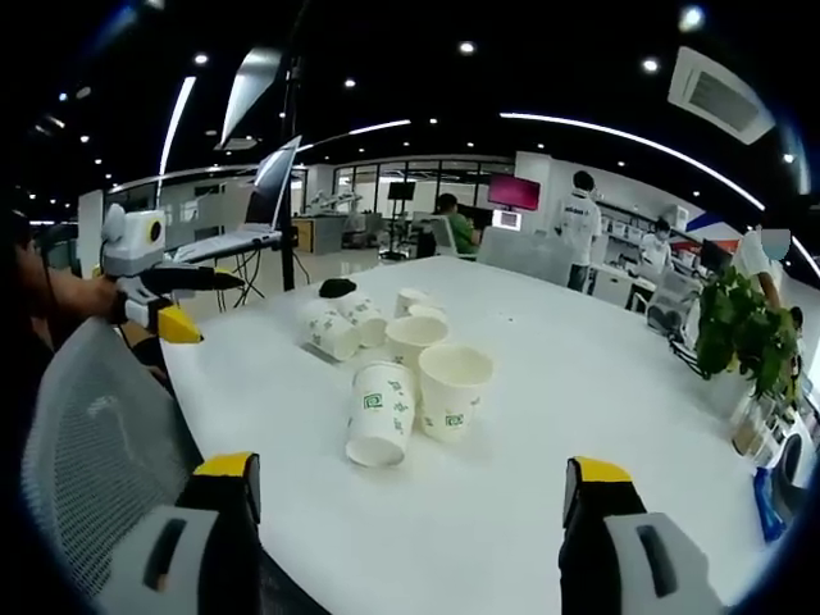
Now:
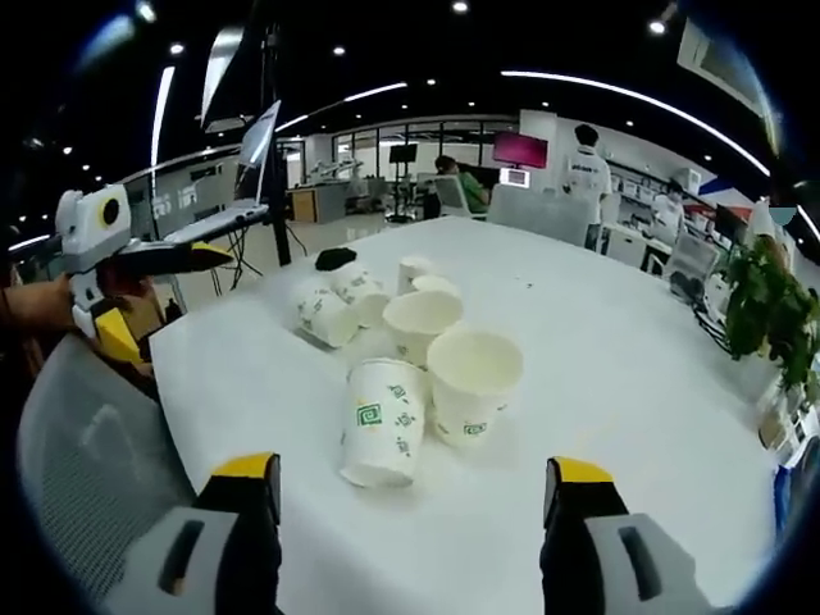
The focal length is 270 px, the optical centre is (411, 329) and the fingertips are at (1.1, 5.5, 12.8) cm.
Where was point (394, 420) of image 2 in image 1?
[392, 405]
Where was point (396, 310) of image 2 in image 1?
[395, 328]
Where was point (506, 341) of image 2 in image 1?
[482, 352]
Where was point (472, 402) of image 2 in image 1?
[452, 395]
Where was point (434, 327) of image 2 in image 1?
[425, 341]
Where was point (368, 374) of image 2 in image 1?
[371, 373]
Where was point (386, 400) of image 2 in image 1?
[386, 391]
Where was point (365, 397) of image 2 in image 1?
[370, 389]
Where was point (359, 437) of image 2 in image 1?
[364, 417]
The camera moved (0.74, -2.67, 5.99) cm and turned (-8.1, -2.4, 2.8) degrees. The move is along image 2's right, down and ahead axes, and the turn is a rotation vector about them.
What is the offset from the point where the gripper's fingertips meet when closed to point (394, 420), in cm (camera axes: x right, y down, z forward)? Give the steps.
Match in image 1: (392, 405)
Lens distortion: small
Corrected for the turn = (392, 405) rotated by (8.1, 2.4, -2.8) degrees = (406, 366)
Disparity in y = 366 - 420 = -54 px
Pixels from centre = 366 - 329 = 37 px
Depth = (focal length * move down - pixels from centre * move ahead) / disparity = (270 * (-2.67) - 37 * 5.99) / (-54) = (-720.9 - 221.63) / (-54) = -942.53 / (-54) = 17.5 cm
Right of the camera: about -1.2 cm
Down from the camera: about 6.2 cm
Offset = (right, down, depth) - fingertips = (-1.2, 6.2, 17.5) - (1.1, 5.5, 12.8) = (-2.3, 0.7, 4.7) cm
Would the fingertips close on that exact spot? no
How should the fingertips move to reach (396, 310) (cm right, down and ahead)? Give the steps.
Match in image 1: (395, 328)
Lens distortion: small
Corrected for the turn = (395, 328) rotated by (8.1, 2.4, -2.8) degrees = (405, 290)
Disparity in y = 290 - 310 = -20 px
Pixels from centre = 290 - 329 = -39 px
Depth = (focal length * move down - pixels from centre * move ahead) / disparity = (270 * (-2.67) - (-39) * 5.99) / (-20) = (-720.9 - (-233.61)) / (-20) = -487.29 / (-20) = 24.4 cm
Right of the camera = (x - centre x) * depth / focal length = (396 - 411) * 24.4 / 270 = -1.4 cm
Down from the camera = (y - centre y) * depth / focal length = (310 - 329) * 24.4 / 270 = -1.7 cm
Offset = (right, down, depth) - fingertips = (-1.4, -1.7, 24.4) - (1.1, 5.5, 12.8) = (-2.5, -7.2, 11.6) cm
Would the fingertips close on that exact spot? no
